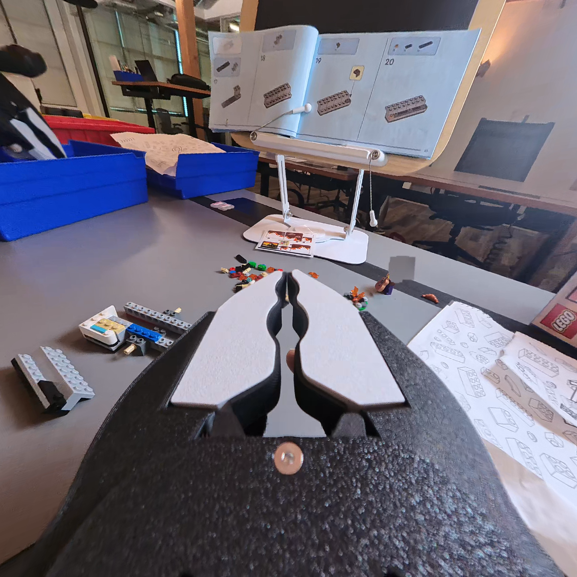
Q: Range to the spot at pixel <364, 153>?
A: 31.4 centimetres.
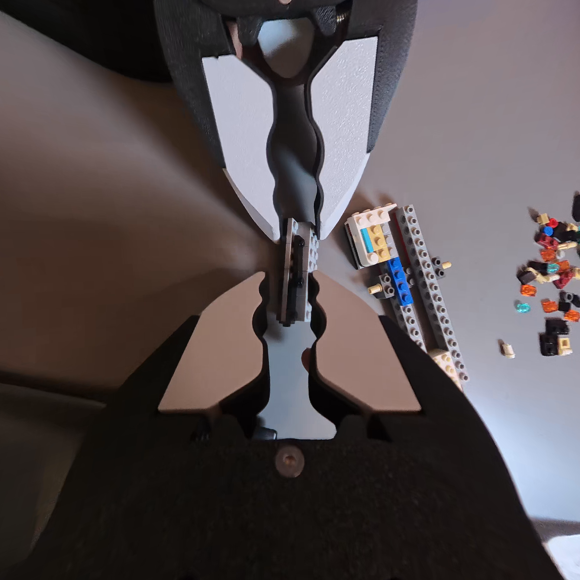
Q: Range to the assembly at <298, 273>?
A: 15.0 centimetres.
